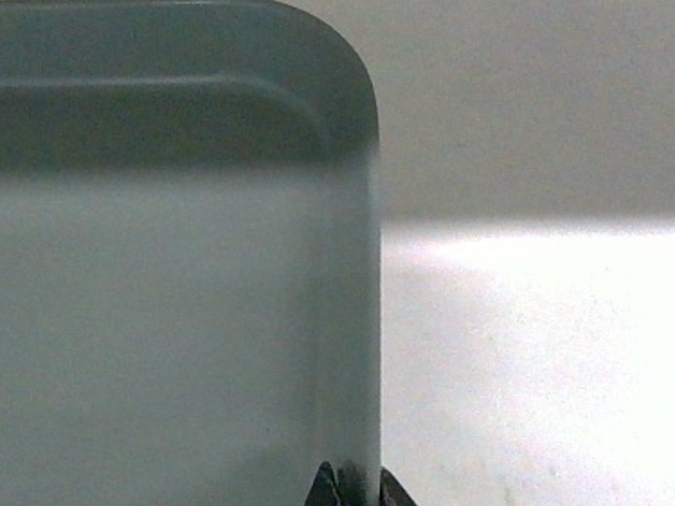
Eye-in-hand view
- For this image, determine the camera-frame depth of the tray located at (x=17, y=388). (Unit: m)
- Estimated at 0.114 metres.
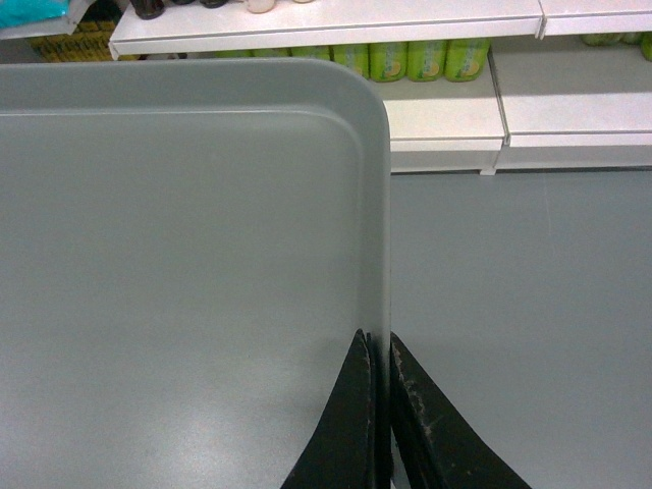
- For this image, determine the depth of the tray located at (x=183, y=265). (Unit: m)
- Estimated at 0.123 metres.
